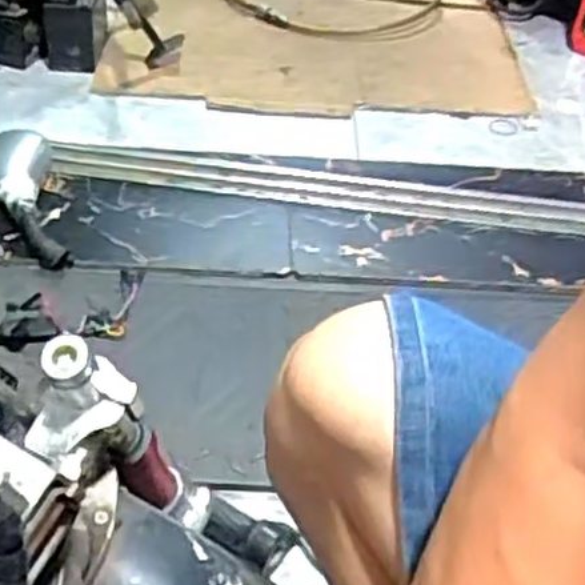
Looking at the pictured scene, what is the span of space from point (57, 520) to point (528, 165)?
1057mm

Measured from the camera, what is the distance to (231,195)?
3.903 feet

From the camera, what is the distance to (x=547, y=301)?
1.09 m

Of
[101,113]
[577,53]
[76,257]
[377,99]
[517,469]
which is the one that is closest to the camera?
[517,469]

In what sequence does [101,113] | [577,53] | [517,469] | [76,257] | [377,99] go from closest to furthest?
[517,469]
[76,257]
[101,113]
[377,99]
[577,53]

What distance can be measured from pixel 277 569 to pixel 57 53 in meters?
0.91

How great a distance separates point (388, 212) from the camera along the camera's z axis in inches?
46.86

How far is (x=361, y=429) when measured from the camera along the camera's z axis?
17.35 inches

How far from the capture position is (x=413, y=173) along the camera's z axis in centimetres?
127.1

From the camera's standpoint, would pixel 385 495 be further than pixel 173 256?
No

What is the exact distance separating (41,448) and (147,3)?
45.55 inches

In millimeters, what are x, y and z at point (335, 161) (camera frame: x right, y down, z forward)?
(62, -190, 1280)

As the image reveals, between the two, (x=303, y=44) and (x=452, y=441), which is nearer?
(x=452, y=441)

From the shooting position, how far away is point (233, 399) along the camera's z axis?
3.238 feet

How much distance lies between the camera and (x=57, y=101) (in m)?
1.33

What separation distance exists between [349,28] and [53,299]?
875mm

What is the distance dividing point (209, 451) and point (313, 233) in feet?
1.10

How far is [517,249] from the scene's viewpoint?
3.781 feet

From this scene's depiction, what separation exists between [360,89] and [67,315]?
26.90 inches

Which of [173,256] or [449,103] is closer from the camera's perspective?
[173,256]

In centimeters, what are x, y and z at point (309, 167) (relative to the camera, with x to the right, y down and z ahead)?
(2.5, -18.0, 126.2)

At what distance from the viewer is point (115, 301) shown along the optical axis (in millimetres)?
1026

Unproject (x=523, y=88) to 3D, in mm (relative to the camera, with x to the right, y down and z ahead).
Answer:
(392, -347, 1498)
